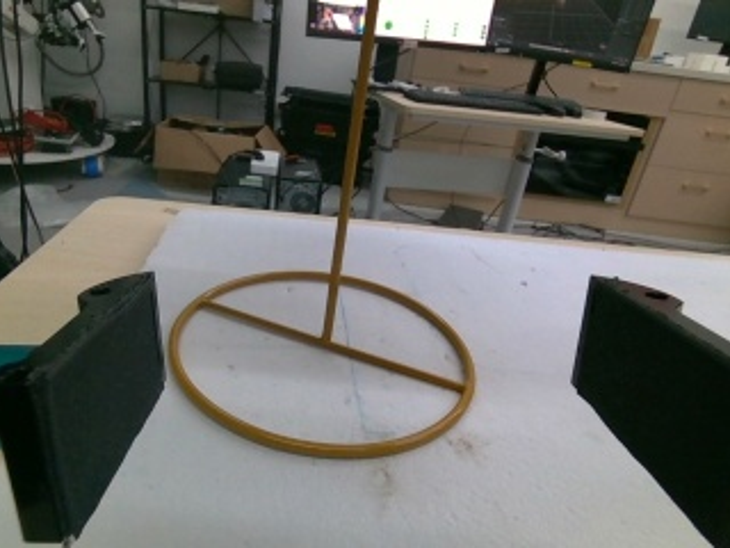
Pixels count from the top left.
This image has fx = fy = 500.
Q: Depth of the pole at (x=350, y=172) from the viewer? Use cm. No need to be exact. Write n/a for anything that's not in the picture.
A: 23 cm.
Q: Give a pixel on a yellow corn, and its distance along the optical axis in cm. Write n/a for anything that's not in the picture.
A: n/a
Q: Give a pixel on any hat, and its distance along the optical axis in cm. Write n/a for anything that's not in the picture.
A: n/a
